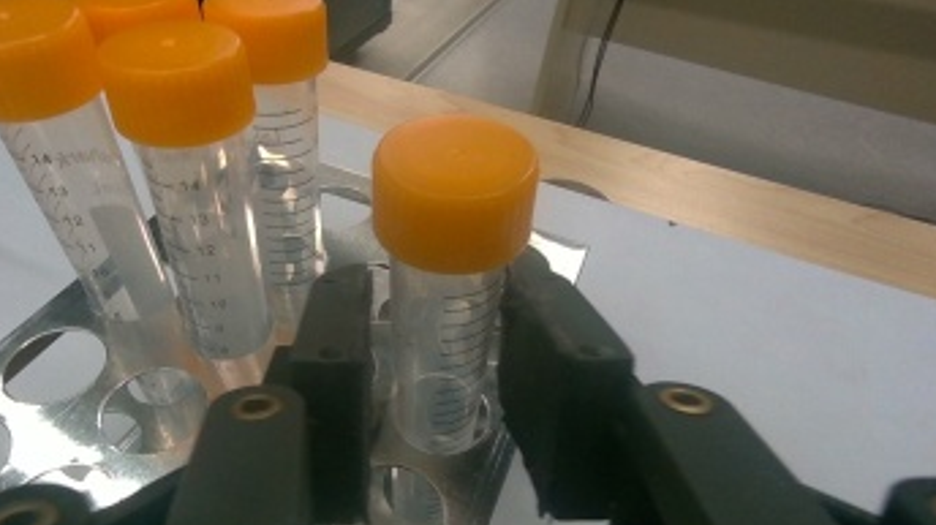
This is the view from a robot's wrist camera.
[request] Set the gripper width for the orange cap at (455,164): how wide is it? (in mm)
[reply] 18 millimetres
